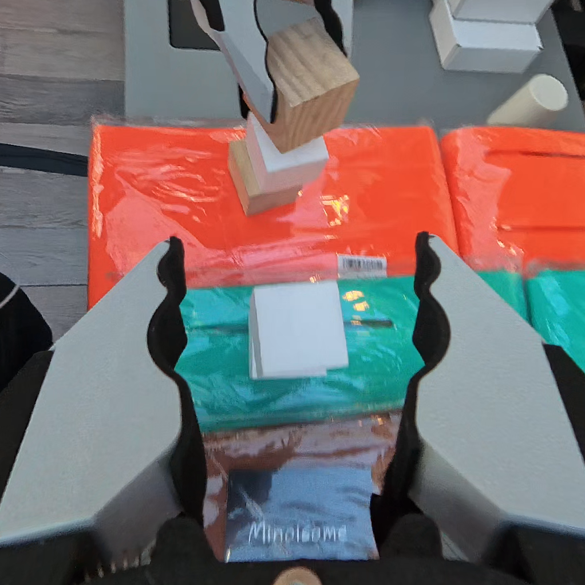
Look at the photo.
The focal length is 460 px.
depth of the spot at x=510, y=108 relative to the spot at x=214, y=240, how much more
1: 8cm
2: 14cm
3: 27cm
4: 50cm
3
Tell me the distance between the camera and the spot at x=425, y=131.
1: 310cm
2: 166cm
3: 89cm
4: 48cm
4
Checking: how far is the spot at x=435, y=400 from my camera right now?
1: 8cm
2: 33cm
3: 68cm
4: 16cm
1
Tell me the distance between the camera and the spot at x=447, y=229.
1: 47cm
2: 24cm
1
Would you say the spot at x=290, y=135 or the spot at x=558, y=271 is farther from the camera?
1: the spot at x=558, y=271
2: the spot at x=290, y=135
1
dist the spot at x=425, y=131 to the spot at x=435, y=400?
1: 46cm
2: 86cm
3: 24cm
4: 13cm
1
